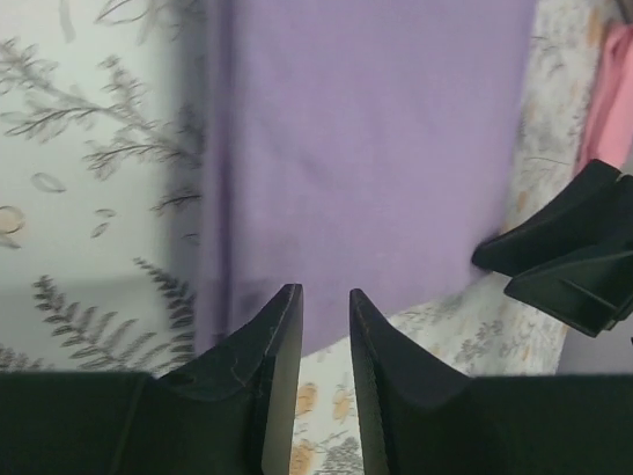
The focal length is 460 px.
1. Find the distance between the surface at column 60, row 300 and the surface at column 350, row 423. Round it.
My estimate is 0.19 m.
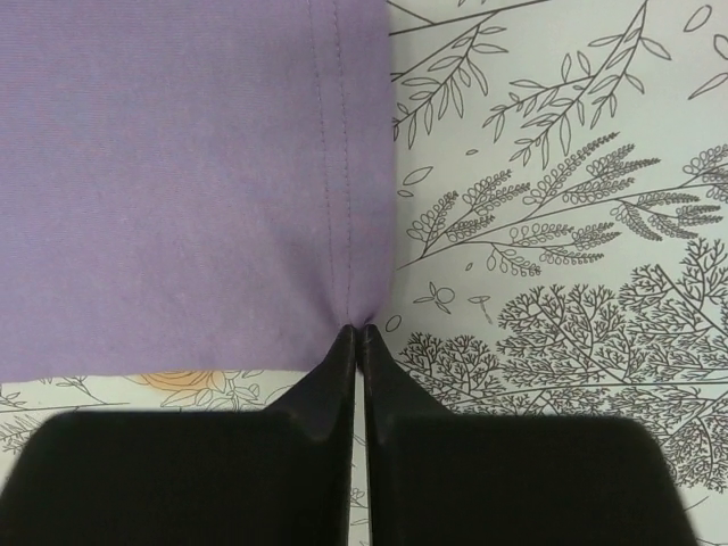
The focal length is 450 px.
2. Find the distance between the surface at column 273, row 286 and the surface at column 15, row 152. Round it.
My estimate is 0.09 m.
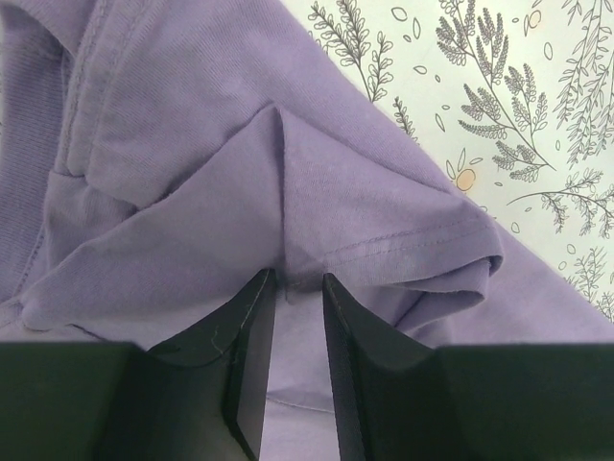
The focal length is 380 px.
3. Find the distance between the surface at column 609, row 333 and the surface at column 180, row 341. Round it.
My estimate is 0.32 m.
